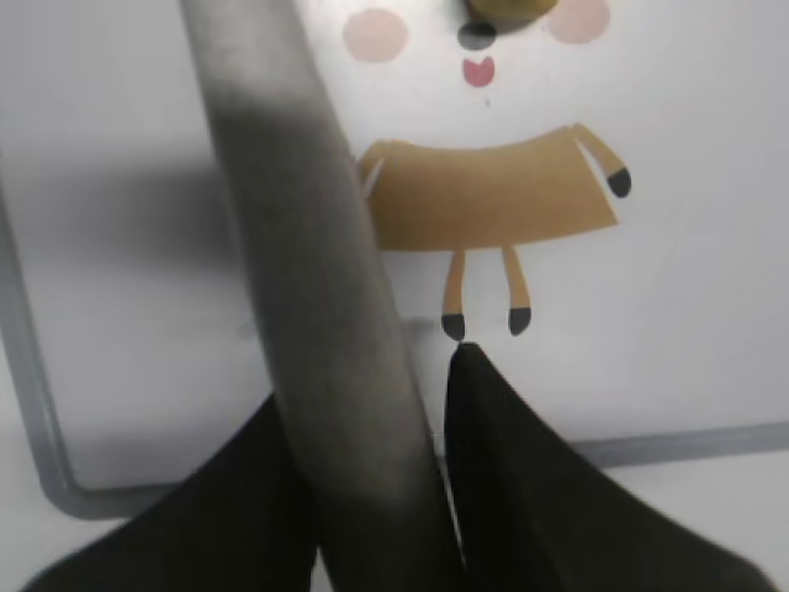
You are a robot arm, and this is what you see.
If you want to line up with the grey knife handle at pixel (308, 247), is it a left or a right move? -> left
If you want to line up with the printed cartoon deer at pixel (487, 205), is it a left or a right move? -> right
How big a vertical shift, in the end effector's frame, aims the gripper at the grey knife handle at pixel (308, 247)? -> up: 0.043m
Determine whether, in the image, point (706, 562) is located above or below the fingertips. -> below
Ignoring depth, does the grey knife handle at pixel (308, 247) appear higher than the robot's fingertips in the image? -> yes
